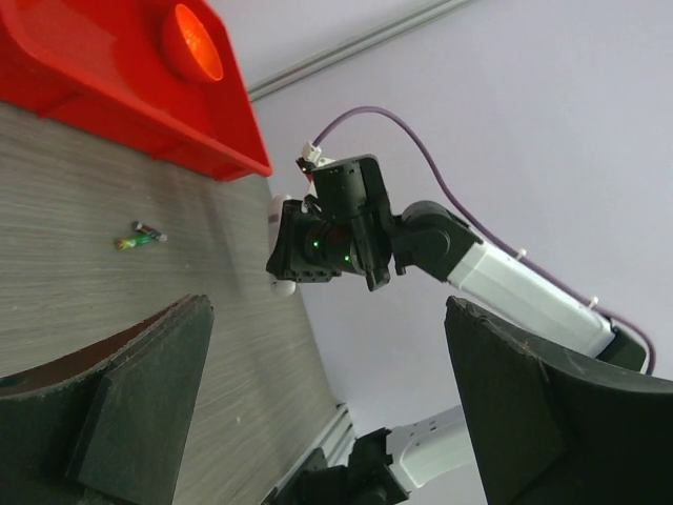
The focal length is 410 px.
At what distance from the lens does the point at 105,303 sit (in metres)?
0.36

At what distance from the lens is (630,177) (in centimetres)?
75.6

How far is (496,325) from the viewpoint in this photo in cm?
11.0

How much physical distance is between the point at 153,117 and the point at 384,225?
24.1 centimetres

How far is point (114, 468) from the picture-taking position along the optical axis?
3.28 inches

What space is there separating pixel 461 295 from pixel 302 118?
50.9 cm

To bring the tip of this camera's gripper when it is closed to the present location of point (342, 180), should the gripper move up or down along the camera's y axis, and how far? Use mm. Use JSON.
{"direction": "up", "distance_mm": 89}

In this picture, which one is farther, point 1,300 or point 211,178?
point 211,178

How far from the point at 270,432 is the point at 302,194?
50.4cm

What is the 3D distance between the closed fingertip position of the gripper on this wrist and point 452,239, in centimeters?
26.9

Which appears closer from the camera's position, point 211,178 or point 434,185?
point 211,178

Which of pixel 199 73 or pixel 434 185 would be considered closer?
pixel 199 73

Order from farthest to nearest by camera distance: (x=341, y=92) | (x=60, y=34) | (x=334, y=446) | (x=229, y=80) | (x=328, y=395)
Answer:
1. (x=341, y=92)
2. (x=328, y=395)
3. (x=334, y=446)
4. (x=229, y=80)
5. (x=60, y=34)

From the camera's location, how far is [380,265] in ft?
1.37

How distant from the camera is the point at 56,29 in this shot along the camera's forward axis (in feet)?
1.34

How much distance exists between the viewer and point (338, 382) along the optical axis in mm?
847

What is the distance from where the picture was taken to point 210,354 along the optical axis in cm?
48.1

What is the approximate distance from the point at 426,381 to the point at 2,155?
0.73 m

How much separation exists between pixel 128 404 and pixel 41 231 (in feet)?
0.99

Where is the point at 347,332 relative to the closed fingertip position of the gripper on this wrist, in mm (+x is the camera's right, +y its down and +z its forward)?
(24, 142, 700)

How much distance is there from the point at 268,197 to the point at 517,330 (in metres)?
0.78

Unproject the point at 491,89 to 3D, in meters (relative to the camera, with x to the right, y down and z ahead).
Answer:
(0.310, -0.332, 0.826)

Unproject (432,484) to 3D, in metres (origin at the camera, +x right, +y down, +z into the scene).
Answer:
(0.184, 0.444, 0.791)

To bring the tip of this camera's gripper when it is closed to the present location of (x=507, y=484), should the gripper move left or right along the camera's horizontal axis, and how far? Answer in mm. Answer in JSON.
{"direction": "right", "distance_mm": 44}

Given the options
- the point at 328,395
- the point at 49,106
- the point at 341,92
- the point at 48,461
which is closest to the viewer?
the point at 48,461

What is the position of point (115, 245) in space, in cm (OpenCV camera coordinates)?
(-21.3, -0.9, 39.2)

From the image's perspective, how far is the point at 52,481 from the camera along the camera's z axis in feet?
0.22
